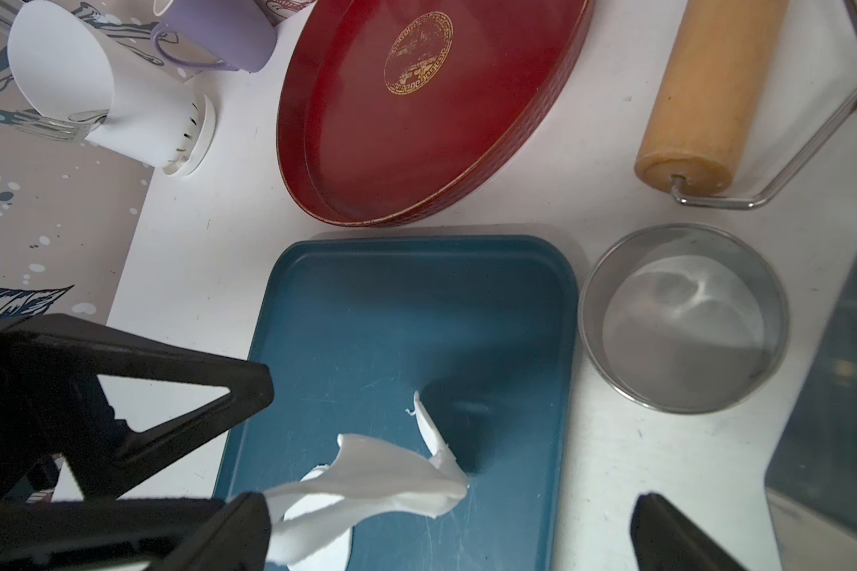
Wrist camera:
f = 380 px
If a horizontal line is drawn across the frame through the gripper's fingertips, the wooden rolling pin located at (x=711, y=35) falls above it.
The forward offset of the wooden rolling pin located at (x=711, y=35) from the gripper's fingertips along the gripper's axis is 12.8 centimetres.
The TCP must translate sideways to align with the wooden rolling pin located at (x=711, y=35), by 10.9 centimetres right.
